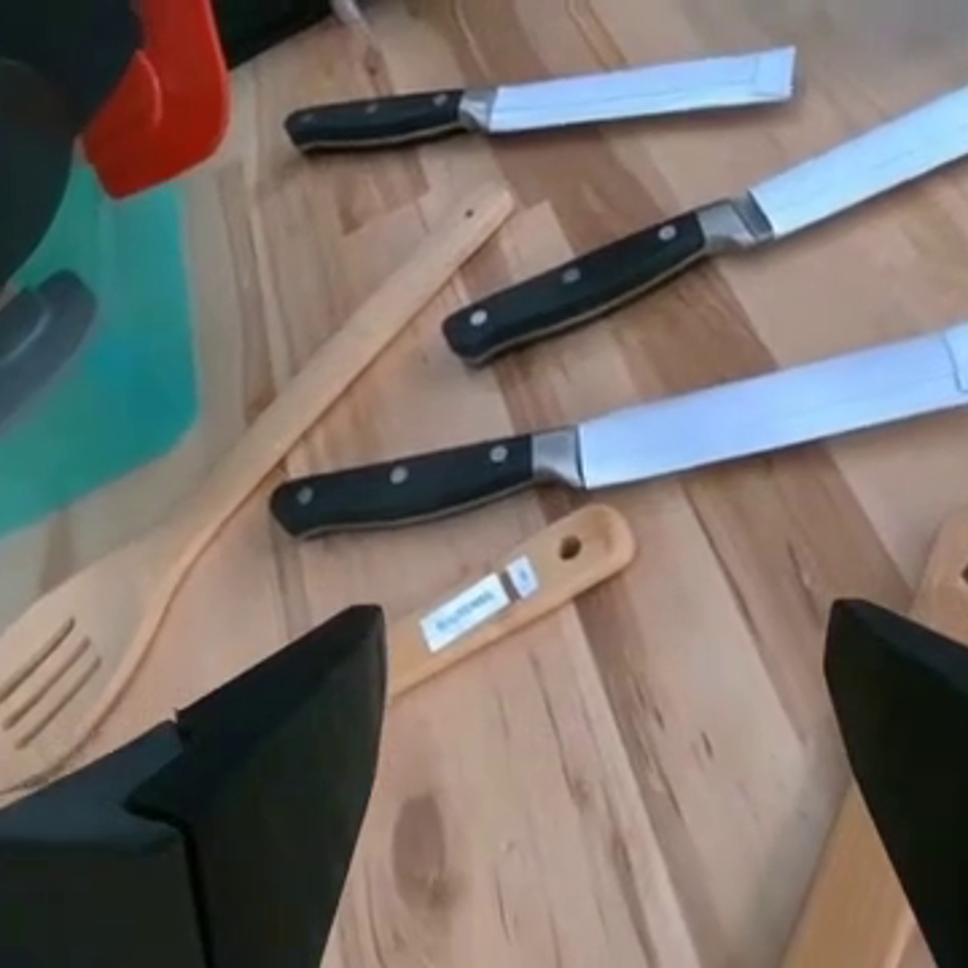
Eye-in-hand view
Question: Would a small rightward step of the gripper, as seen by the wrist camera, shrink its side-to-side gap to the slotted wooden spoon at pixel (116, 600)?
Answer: no

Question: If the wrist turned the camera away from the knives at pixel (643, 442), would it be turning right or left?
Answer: left

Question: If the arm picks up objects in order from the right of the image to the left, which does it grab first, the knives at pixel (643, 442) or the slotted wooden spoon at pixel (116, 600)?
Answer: the knives

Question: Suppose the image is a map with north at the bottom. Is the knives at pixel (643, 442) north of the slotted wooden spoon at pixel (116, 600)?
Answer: no

